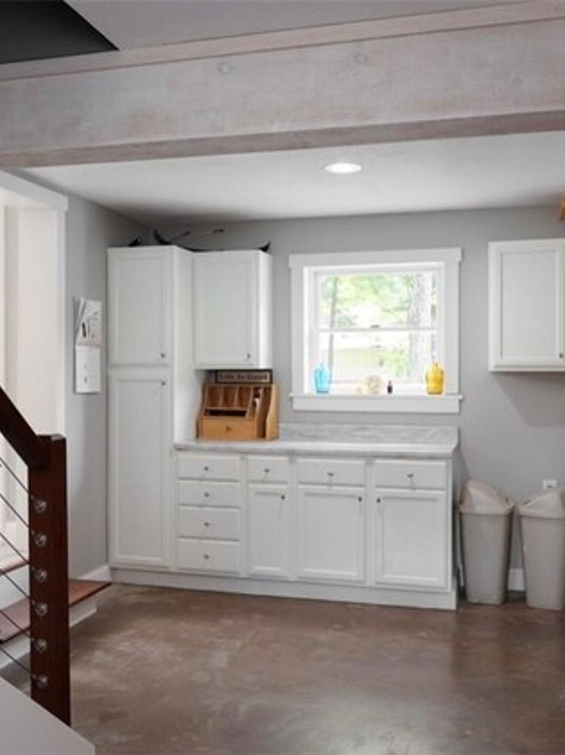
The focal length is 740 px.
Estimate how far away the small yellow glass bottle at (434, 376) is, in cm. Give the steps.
Opposite edges: (435, 361), (435, 395)
True size ~ 22.7 cm
Size in pixels = 395 - 361 = 34 px
Depth = focal length * true size / size in pixels = 740 * 22.7 / 34 = 494.1 cm
